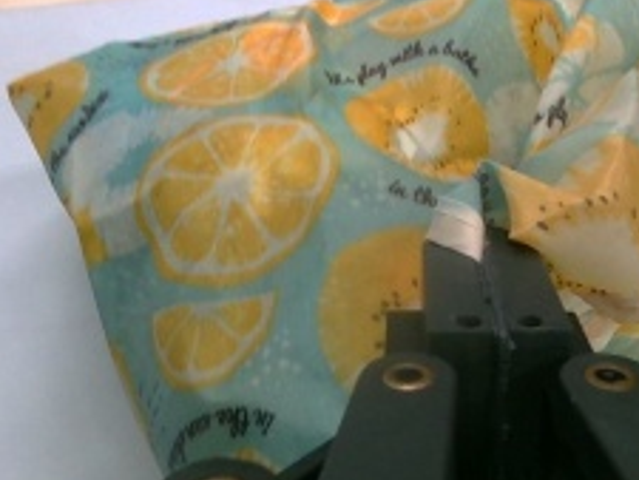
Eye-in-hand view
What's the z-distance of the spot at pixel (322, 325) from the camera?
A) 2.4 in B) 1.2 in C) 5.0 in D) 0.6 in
C
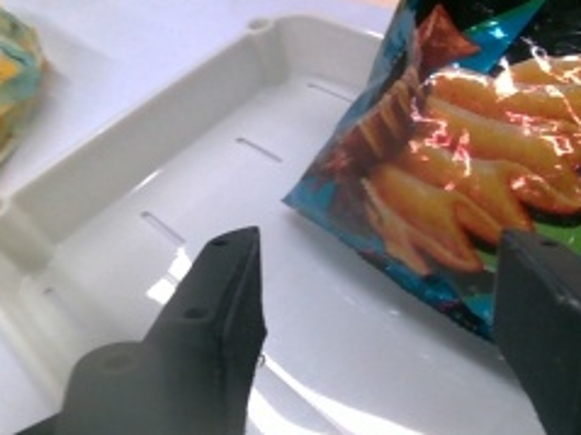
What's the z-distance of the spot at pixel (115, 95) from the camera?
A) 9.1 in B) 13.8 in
B
